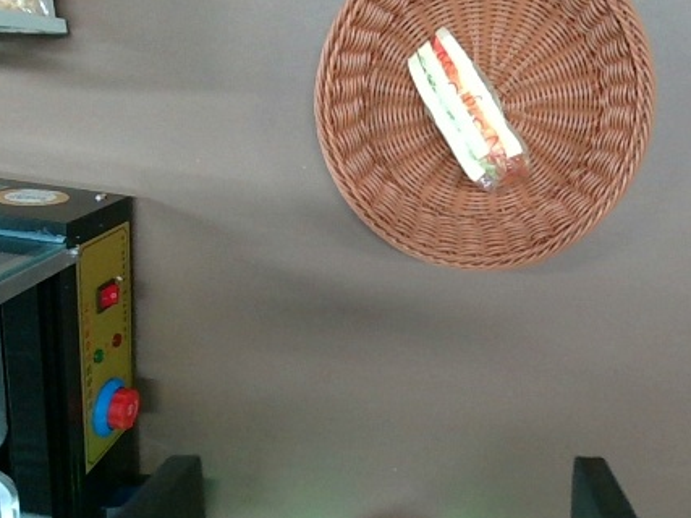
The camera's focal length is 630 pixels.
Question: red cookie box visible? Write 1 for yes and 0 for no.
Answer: 0

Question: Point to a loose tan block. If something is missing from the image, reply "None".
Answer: None

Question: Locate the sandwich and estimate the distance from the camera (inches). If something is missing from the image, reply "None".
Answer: (463, 109), 19.9 in

